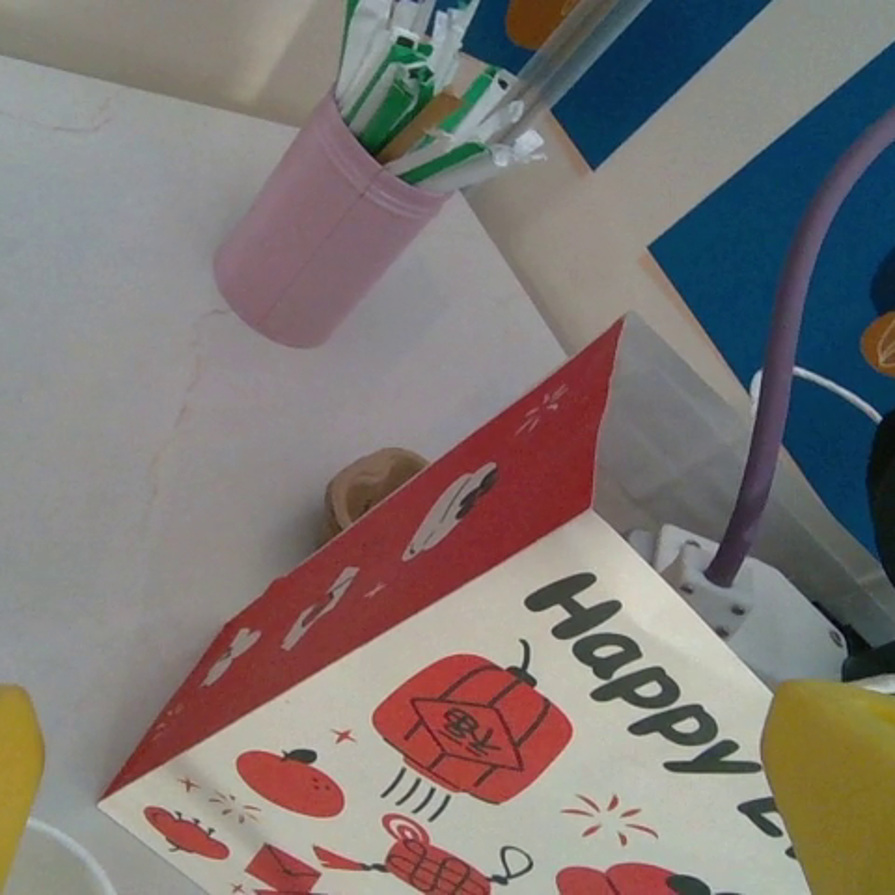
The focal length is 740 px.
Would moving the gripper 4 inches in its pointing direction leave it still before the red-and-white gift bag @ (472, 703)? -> nope
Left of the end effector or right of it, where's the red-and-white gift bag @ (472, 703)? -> The red-and-white gift bag @ (472, 703) is positioned to the gripper's right.
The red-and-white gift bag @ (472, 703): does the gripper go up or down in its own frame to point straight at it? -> For pointing at the red-and-white gift bag @ (472, 703), the required vertical shift in gripper coordinates is down.
